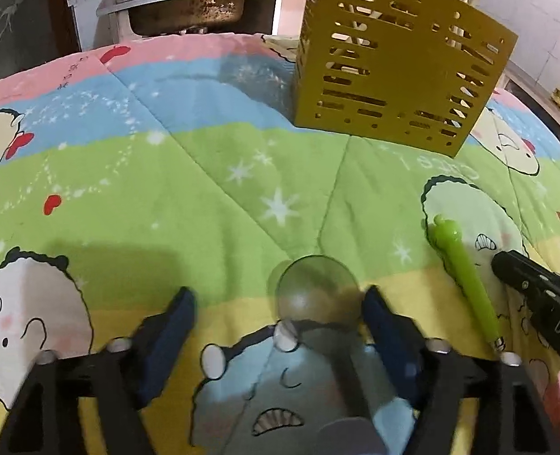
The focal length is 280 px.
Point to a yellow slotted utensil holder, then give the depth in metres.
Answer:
(398, 70), 0.152 metres

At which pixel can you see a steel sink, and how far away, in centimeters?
[188, 12], 69.8 centimeters

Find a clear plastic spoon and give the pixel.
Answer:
[317, 294]

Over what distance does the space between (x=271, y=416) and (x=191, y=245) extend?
0.087 meters

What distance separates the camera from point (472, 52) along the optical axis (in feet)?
0.420

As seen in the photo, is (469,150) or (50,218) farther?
(469,150)

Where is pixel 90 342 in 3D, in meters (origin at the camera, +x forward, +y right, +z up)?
(0.096, -0.086, -0.053)

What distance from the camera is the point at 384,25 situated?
4.99 inches

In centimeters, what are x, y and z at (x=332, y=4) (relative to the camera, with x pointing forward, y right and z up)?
(11.9, 3.1, 12.9)

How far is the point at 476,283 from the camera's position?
123mm

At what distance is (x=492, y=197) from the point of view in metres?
0.182

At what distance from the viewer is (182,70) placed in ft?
0.704

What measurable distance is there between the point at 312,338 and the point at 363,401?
0.037m

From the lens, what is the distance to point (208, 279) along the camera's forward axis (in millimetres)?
122

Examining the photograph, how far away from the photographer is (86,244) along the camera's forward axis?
0.120 meters

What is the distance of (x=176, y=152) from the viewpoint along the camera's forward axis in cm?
16.0

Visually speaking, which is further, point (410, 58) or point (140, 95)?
point (140, 95)

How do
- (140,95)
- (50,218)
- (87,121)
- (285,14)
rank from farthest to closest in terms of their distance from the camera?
(285,14) → (140,95) → (87,121) → (50,218)

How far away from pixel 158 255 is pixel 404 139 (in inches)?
7.71

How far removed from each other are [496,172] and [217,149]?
0.251 metres
